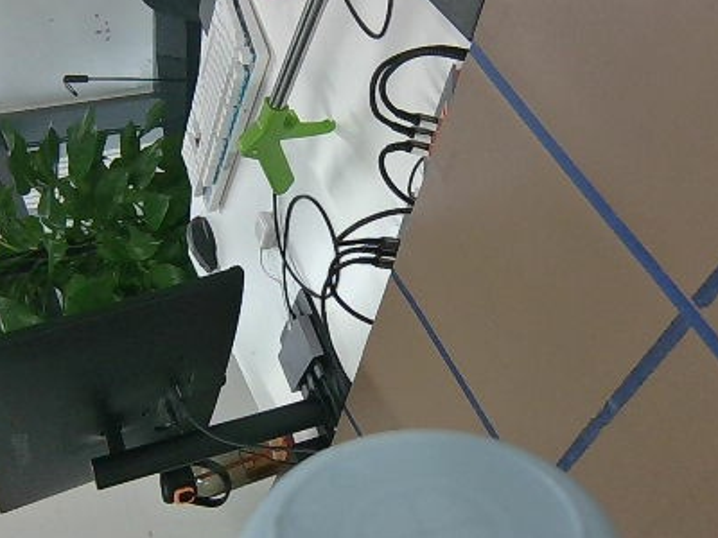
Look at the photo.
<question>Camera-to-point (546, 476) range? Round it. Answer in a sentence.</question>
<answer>Measured from the camera, point (546, 476) is 13 cm away.</answer>
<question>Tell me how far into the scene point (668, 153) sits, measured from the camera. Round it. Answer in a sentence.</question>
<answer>The estimated depth of point (668, 153) from the camera is 44 cm.</answer>
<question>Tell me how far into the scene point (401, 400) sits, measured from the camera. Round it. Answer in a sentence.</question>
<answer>The camera sees point (401, 400) at a depth of 80 cm.</answer>
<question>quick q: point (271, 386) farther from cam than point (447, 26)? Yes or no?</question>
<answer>Yes</answer>
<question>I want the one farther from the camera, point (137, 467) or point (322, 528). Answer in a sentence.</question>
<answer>Of the two, point (137, 467) and point (322, 528), the farther is point (137, 467).</answer>
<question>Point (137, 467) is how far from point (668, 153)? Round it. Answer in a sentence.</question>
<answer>In the real scene, point (668, 153) and point (137, 467) are separated by 82 cm, point to point.</answer>
